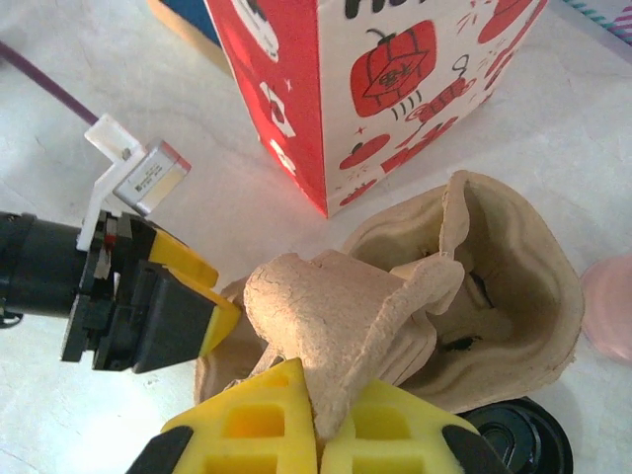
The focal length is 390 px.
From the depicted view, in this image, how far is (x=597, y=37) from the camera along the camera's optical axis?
39.6 centimetres

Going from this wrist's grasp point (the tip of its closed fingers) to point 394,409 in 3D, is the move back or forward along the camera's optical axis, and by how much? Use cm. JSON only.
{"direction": "back", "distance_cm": 2.3}

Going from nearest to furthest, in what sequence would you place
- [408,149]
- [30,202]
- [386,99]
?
[386,99]
[408,149]
[30,202]

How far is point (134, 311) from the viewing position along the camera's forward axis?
0.695ft

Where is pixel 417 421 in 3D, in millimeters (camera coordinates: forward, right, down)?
(65, 18, 31)

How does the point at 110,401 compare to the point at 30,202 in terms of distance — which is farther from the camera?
the point at 30,202

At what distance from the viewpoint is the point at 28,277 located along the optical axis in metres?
0.210

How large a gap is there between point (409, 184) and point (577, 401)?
0.736 ft

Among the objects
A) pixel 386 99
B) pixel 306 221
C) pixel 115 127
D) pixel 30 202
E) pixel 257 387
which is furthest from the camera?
pixel 30 202

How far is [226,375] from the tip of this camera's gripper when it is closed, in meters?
0.162

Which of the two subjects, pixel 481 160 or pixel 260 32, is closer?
pixel 260 32

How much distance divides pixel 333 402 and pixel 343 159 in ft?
0.646

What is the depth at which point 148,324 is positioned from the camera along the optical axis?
0.214m

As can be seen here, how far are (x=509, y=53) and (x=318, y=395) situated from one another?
11.53 inches

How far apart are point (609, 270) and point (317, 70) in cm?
28.8

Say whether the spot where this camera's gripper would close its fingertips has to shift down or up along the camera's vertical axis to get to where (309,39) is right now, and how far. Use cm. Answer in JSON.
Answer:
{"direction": "up", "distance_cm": 10.8}

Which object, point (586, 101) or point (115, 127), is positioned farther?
point (586, 101)

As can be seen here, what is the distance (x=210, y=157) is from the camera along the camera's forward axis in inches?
15.28

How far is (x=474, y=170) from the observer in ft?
1.192

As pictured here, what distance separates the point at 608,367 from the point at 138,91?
512 millimetres

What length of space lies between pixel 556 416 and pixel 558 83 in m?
0.308

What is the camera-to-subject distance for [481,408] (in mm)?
262

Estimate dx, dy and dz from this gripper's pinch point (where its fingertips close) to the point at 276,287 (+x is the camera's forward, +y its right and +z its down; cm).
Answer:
(0.4, -1.0, -2.3)

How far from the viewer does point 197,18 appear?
36.9 cm

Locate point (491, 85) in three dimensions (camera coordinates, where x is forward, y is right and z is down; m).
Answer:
(0.319, 0.149, -0.127)

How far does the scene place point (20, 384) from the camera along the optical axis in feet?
1.126

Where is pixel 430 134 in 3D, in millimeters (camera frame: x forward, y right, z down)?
(317, 97, -85)
